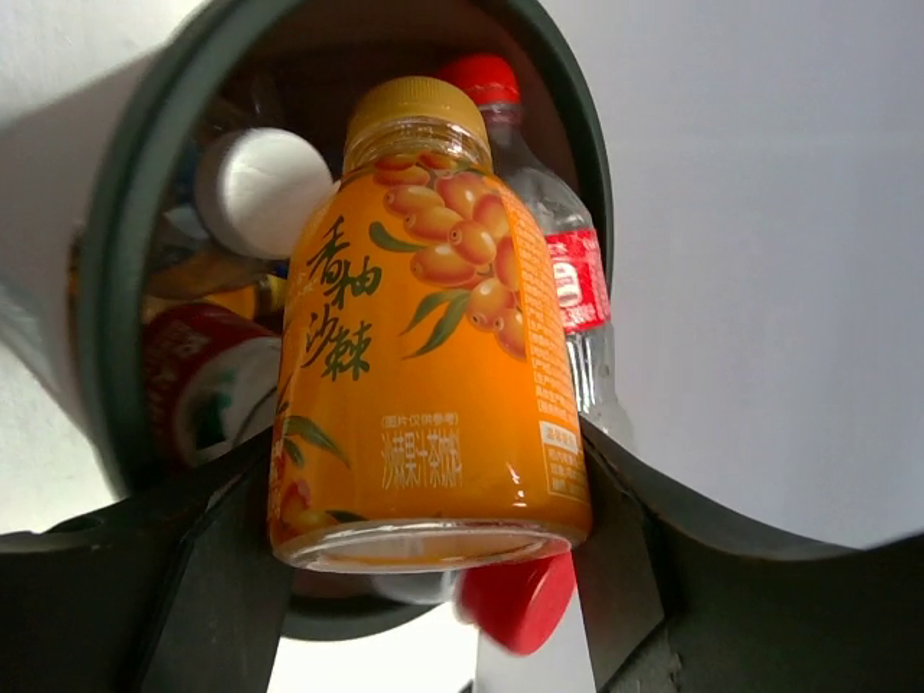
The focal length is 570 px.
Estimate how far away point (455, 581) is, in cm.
16.9
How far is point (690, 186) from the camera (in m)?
0.469
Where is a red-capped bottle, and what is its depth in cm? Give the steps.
Position in the image: (482, 75)
Endpoints: (476, 55), (614, 384)
Size in the image = √((614 - 476)² + (384 - 55)²) = 357 px
Real size ≈ 11.5 cm
Distance from the camera = focal length × real size / size in the image = 570 × 11.5 / 357 = 18.4 cm
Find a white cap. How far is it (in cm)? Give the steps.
Position in the image: (262, 176)
Endpoints: (221, 243), (292, 135)
Size in the image = √((292 - 221)² + (243 - 135)²) = 129 px
Real size ≈ 3.1 cm
Distance from the camera = focal length × real size / size in the image = 570 × 3.1 / 129 = 13.7 cm
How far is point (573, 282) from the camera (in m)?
0.169
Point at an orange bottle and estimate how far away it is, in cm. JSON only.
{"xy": [428, 454], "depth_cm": 9.0}
